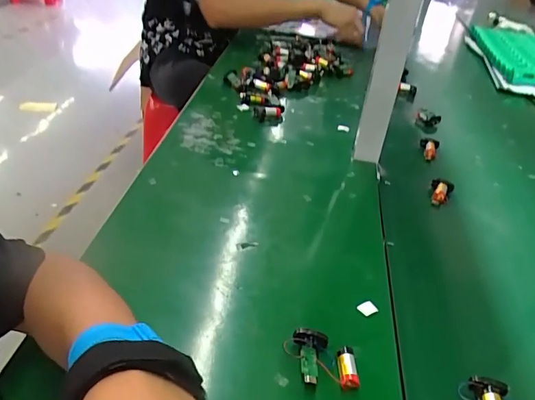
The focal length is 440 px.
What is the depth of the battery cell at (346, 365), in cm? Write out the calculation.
Endpoints: (344, 346), (352, 389)
Physical span ≈ 4.0 cm
Span in the image = √((352 - 344)² + (389 - 346)²) = 44 px
Depth = focal length × physical span / span in the image = 440 × 4.0 / 44 = 40.0 cm
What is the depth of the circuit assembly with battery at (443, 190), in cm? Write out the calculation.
Endpoints: (438, 178), (438, 206)
Physical span ≈ 4.2 cm
Span in the image = 206 - 178 = 28 px
Depth = focal length × physical span / span in the image = 440 × 4.2 / 28 = 66.0 cm
